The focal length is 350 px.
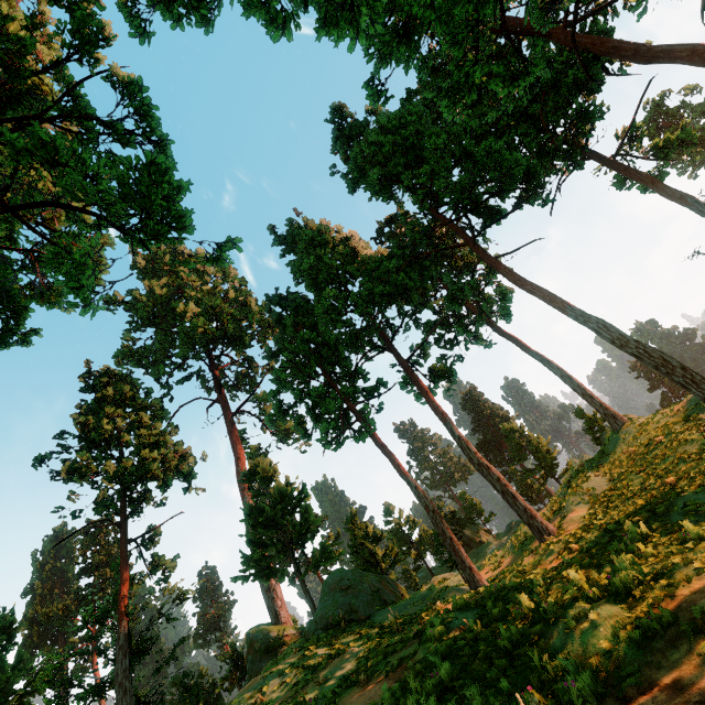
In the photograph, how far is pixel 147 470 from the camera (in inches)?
997

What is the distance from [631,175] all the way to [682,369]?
1411cm

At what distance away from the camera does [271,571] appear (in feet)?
84.7

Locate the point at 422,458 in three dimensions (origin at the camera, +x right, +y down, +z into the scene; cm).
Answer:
(1502, 2282, 7569)

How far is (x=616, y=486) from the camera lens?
55.8 feet

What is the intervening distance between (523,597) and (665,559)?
3413mm

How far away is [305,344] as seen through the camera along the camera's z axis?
71.1ft

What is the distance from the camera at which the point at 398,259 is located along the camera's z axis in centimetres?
2305

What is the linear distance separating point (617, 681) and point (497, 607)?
16.6 feet

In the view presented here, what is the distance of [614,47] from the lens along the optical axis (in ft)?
58.9

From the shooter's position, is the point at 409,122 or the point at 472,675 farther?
the point at 409,122

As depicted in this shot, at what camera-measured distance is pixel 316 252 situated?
27.1m

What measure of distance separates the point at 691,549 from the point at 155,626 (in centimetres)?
10412

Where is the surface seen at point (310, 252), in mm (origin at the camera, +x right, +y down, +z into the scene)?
(-3367, -7914, 27984)

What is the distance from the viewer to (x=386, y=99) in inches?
462

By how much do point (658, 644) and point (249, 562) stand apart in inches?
1019

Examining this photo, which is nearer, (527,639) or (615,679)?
(615,679)

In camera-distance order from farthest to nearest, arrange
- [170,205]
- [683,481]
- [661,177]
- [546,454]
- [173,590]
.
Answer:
[546,454] → [173,590] → [661,177] → [683,481] → [170,205]

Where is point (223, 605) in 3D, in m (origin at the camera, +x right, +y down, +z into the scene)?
(-22.55, 44.04, 61.41)

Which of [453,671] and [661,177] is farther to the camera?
[661,177]

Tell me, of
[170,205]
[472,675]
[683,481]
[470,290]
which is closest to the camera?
[472,675]

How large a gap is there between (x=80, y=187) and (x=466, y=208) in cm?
2030

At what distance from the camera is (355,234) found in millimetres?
28250
